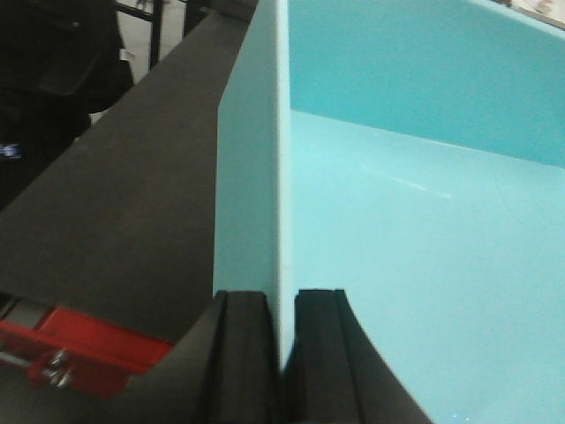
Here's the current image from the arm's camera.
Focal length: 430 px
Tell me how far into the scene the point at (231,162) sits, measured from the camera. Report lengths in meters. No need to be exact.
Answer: 0.21 meters.
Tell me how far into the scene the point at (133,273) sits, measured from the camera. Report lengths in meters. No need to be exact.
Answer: 0.49 meters.
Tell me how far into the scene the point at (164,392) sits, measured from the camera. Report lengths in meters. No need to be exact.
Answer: 0.07 meters.
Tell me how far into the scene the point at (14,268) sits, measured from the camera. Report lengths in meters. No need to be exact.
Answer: 0.46 meters.
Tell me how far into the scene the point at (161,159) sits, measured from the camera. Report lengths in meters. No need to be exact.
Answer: 0.66 meters.
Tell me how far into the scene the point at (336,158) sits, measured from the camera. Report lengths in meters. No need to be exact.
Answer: 0.26 meters.
